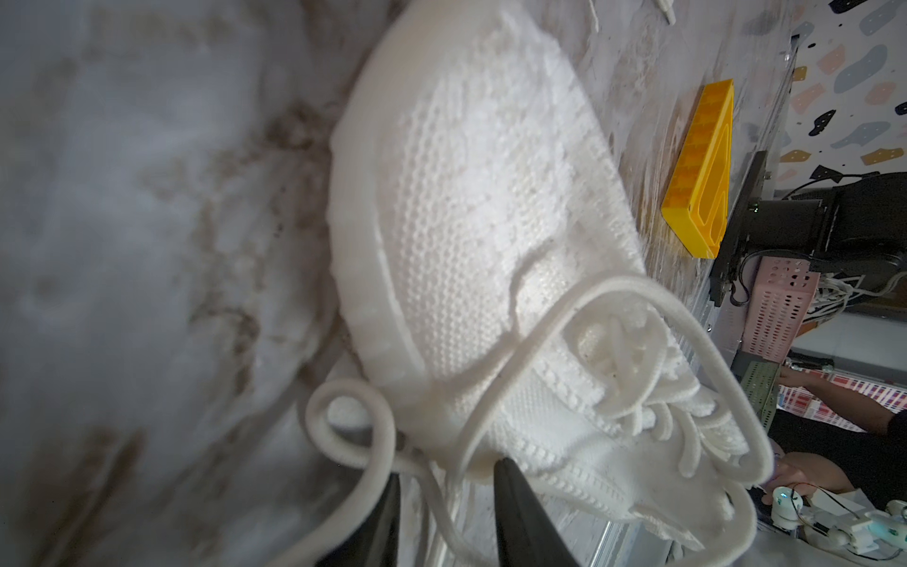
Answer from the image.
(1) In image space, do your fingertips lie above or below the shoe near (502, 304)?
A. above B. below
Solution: B. below
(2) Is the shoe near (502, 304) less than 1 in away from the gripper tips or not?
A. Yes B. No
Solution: B. No
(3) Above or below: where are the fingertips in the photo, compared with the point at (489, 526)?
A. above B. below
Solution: A. above
